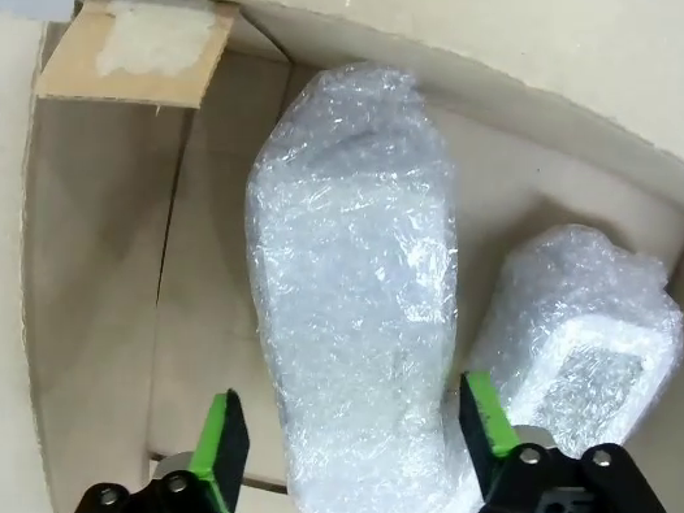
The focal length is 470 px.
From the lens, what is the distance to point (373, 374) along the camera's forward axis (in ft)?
0.431

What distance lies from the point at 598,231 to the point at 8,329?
238 millimetres

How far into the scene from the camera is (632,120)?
0.317ft

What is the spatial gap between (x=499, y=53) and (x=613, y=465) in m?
0.096

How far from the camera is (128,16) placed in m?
0.086

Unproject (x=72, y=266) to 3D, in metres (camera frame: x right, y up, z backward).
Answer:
(-0.081, -0.002, -0.126)

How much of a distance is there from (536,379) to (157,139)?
173 millimetres

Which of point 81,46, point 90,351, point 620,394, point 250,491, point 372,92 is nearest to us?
point 81,46

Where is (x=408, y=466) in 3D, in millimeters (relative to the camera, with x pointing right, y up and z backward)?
(22, -68, -141)

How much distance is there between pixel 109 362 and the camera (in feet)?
0.560

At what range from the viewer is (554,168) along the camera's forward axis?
7.51 inches

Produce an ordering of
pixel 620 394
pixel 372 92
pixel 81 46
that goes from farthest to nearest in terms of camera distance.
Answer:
pixel 620 394 > pixel 372 92 > pixel 81 46

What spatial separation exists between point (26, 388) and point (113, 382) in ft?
0.202

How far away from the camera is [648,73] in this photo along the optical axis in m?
0.092

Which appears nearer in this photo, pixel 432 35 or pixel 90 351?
pixel 432 35

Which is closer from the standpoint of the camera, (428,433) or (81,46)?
(81,46)

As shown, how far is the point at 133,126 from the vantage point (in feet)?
0.468

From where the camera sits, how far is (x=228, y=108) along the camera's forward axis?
191mm

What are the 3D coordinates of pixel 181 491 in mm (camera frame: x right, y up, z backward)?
(-36, -53, -92)

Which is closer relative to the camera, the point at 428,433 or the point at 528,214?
the point at 428,433

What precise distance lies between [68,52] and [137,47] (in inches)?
0.64

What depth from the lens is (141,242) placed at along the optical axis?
7.02 inches

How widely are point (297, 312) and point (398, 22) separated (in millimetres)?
77
